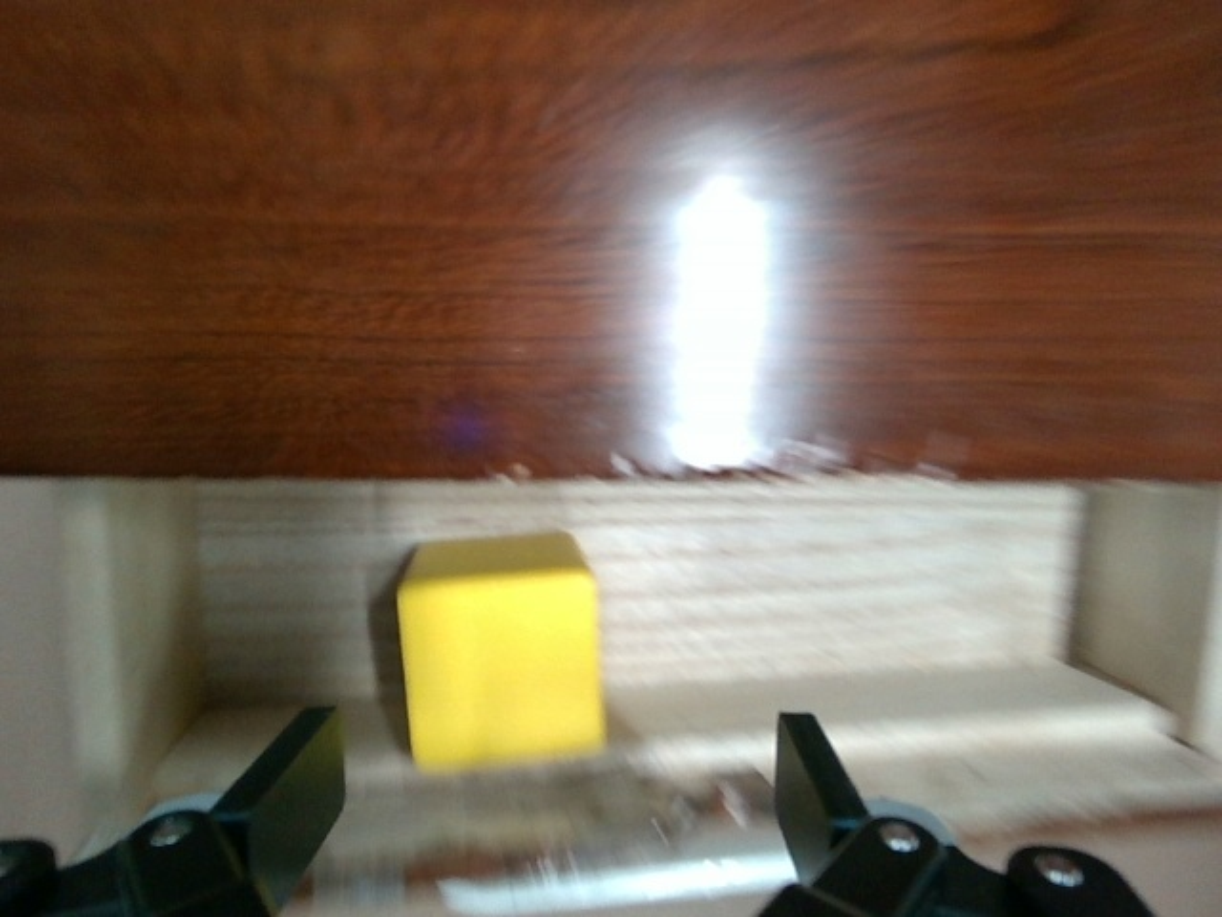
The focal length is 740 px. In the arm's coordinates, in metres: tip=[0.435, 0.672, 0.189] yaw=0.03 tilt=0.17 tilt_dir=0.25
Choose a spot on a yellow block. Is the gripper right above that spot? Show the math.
Yellow block: at (499, 644)
Going straight down, the gripper lands at: (554, 681)
Offset right in the picture ≈ -0.014 m
Offset up in the picture ≈ 0.010 m
Picture right, in the arm's axes = (cos(yaw), sin(yaw)) = (cos(0.03), sin(0.03)) = (1.000, 0.030)
Picture up, in the arm's axes = (-sin(yaw), cos(yaw)) = (-0.030, 1.000)
Move = offset right × picture right + offset up × picture up = -0.014 × (1.000, 0.030) + 0.010 × (-0.030, 1.000) = (-0.014, 0.010) m
Target = tip + move = (0.435, 0.672) + (-0.014, 0.010) = (0.421, 0.682) m
Length of the move = √((-0.014)² + 0.010²) = 0.017 m
Lined up (within 0.02 m)? 0.017 < 0.02, so yes
